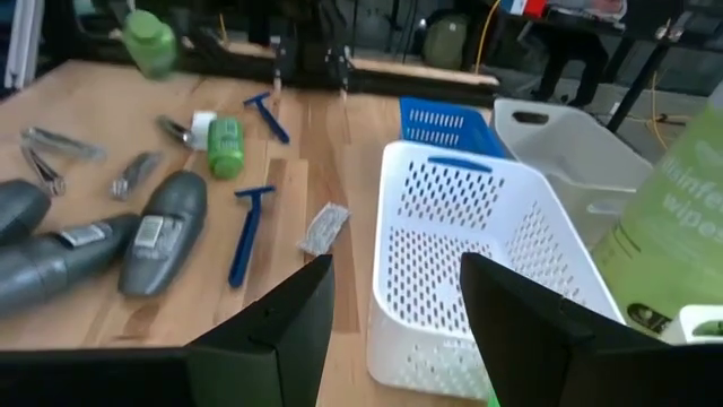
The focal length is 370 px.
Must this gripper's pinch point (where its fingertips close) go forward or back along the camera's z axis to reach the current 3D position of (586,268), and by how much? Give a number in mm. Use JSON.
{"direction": "forward", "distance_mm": 137}

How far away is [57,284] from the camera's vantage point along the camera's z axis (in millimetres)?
240

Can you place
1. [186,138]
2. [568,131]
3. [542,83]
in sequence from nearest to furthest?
[186,138] → [568,131] → [542,83]

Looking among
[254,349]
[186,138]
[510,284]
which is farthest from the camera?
[186,138]

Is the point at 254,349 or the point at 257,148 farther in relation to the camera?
the point at 257,148

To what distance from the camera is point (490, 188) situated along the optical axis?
0.353 meters

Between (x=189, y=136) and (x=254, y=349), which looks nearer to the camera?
(x=254, y=349)

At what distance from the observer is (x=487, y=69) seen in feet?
10.316

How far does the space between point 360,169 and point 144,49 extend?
245 millimetres

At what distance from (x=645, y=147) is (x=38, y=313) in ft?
11.623

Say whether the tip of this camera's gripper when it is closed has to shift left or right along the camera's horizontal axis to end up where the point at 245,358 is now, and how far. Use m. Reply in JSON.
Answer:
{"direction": "left", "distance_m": 0.026}

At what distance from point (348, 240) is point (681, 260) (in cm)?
25.8

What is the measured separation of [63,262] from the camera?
0.243 m

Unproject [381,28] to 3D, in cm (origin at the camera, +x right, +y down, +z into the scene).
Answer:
(11.1, -164.0, 344.6)

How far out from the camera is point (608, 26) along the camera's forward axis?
2.269m

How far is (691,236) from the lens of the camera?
252mm

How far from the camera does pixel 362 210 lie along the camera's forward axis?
386 mm

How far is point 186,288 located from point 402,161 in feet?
0.682

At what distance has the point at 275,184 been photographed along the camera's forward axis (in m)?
0.394

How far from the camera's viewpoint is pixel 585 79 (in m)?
2.948

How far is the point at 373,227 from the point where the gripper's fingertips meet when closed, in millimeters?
259

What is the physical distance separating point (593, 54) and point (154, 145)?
3.267 m

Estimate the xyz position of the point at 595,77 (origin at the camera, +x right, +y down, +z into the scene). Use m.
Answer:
(1.822, -1.010, 2.930)

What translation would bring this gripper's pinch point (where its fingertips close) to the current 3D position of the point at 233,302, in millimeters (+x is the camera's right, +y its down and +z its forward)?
(-112, 56, 164)

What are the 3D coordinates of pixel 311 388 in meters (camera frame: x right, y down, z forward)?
(-0.013, 0.040, 0.079)

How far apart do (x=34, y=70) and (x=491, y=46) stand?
122.02 inches

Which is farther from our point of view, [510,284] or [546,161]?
[546,161]
